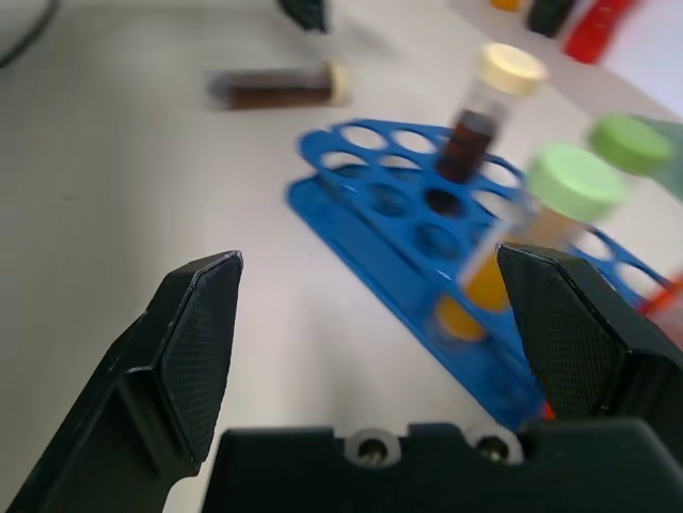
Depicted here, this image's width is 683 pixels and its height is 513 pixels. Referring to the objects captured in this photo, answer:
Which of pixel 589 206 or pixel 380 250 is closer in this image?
pixel 589 206

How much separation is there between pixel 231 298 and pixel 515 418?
174 millimetres

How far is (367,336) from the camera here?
0.223 metres

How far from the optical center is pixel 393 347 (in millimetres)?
223

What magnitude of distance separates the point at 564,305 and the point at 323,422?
0.138 metres

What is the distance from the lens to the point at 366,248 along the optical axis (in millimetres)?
235

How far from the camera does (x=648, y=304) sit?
0.205 meters

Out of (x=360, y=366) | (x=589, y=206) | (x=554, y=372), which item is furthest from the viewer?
(x=360, y=366)

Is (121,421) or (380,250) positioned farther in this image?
(380,250)

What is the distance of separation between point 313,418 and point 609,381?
0.473 ft

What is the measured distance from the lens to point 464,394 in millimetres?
215

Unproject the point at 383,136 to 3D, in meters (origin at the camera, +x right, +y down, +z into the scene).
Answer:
(0.031, -0.079, 0.277)

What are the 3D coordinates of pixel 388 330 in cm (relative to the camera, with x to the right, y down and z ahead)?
(2.9, 4.0, 22.9)

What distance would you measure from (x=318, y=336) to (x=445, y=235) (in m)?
0.087

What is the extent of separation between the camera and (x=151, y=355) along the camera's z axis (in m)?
0.061

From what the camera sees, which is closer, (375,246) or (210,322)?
(210,322)

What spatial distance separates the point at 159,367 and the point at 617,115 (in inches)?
8.87

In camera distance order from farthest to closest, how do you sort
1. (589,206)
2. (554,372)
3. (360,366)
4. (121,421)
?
(360,366) → (589,206) → (554,372) → (121,421)

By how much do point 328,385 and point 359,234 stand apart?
0.083 m

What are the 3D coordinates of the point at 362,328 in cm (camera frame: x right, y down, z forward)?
(1.4, 3.8, 22.5)

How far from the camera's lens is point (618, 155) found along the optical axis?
18.7 cm

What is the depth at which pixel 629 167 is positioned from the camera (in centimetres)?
18.7

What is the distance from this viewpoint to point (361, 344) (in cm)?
21.8
